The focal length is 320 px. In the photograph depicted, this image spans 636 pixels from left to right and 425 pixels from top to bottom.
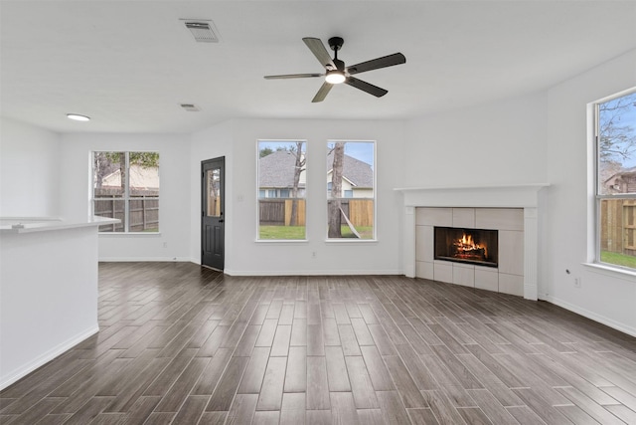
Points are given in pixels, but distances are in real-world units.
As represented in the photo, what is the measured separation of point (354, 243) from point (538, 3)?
3953 millimetres

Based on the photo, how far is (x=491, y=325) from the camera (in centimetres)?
325

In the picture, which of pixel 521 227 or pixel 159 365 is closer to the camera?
pixel 159 365

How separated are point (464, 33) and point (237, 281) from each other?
444cm

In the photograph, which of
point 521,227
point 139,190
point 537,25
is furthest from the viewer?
point 139,190

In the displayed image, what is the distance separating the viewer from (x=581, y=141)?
3645 mm

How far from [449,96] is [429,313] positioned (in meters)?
2.92

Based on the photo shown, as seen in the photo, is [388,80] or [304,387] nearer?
[304,387]

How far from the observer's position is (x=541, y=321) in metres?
3.38

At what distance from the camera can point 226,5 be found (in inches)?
93.8

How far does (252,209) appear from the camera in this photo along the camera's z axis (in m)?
5.53

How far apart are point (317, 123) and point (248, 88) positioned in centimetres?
173

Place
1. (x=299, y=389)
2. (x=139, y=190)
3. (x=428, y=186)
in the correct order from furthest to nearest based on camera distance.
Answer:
(x=139, y=190), (x=428, y=186), (x=299, y=389)

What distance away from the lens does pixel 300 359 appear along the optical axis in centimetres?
254

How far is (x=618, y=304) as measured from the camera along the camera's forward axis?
319 cm

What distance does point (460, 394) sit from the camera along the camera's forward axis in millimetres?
2078

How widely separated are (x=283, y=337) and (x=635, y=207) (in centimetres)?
371

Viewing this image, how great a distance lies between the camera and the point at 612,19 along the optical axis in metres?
2.56

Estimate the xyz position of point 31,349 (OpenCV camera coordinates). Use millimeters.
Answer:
(-2160, 1033, 2381)

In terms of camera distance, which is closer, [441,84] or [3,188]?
[441,84]

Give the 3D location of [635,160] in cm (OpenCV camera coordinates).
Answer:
(321, -52, 319)

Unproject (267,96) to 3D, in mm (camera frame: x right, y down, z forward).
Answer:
(-690, -1598, 4344)

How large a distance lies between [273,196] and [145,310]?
8.90 feet
